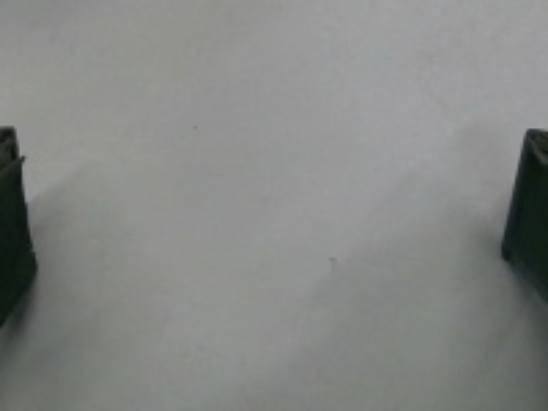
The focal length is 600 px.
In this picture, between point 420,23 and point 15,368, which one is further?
point 420,23

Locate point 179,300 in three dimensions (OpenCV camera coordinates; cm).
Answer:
(-1.6, 1.5, 9.8)

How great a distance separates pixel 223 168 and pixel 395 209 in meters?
0.032

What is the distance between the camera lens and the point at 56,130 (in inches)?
4.24

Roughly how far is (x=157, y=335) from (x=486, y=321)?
0.054 meters

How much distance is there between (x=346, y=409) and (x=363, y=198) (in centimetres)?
3.6

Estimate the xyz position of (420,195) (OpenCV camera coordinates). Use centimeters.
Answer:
(2.6, -0.2, 10.9)

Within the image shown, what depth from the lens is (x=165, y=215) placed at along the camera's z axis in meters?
0.103

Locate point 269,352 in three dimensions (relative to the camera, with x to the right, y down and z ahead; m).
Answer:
(-0.001, 0.023, 0.096)

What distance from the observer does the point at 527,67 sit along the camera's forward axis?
122 millimetres

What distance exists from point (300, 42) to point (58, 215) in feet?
0.190

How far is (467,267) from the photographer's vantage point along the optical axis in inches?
4.12

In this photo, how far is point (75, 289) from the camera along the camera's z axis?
0.319 ft

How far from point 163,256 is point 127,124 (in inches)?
1.05

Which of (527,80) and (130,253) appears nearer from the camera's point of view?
(130,253)

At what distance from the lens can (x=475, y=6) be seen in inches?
4.99

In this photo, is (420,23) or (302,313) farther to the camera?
(420,23)

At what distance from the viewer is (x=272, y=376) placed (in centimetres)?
9.5

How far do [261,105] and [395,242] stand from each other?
0.117 ft

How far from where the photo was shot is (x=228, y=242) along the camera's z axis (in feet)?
0.336

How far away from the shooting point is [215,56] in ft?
0.383
